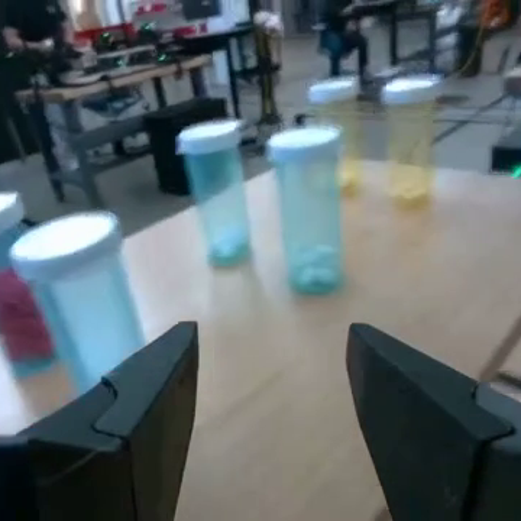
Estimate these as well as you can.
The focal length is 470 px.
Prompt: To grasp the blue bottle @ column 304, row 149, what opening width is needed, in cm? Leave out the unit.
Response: 2.3

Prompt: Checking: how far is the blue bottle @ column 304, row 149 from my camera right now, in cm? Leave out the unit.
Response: 16.4

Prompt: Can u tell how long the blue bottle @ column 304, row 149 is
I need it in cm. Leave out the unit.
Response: 6.4

